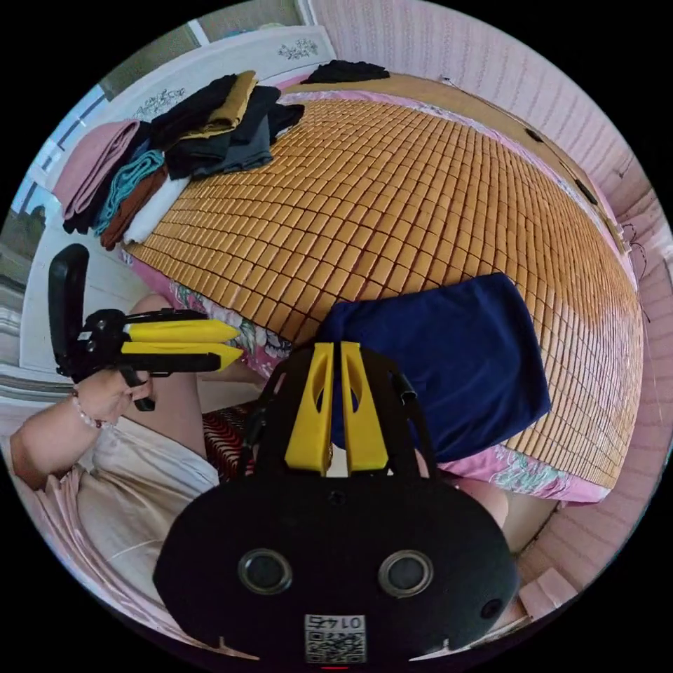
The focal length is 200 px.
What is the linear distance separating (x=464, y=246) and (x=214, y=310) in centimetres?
43.5

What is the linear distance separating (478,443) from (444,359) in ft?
0.410

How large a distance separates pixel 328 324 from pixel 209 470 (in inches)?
12.34

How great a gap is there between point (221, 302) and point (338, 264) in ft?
0.660

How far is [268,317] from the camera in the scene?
0.901ft

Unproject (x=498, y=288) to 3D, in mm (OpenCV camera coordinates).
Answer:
(230, -79, 221)

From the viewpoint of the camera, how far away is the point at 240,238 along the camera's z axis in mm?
306

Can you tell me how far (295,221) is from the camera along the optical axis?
29.9cm

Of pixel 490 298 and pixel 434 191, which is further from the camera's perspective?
pixel 434 191

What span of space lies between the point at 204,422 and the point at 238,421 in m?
0.107

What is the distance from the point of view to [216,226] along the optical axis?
0.321 metres

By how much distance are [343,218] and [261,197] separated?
0.618 ft

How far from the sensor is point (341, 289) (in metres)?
0.270

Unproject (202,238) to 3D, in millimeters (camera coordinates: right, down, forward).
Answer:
(-289, -223, 322)

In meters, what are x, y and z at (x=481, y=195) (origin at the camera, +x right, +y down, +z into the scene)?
(0.303, -0.313, 0.275)

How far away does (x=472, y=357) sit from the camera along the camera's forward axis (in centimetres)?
21.0

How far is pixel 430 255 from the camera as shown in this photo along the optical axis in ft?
0.870

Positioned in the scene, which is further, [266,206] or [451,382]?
[266,206]

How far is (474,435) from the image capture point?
0.655ft

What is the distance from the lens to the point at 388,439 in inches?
2.54

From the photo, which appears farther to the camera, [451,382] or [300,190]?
[300,190]
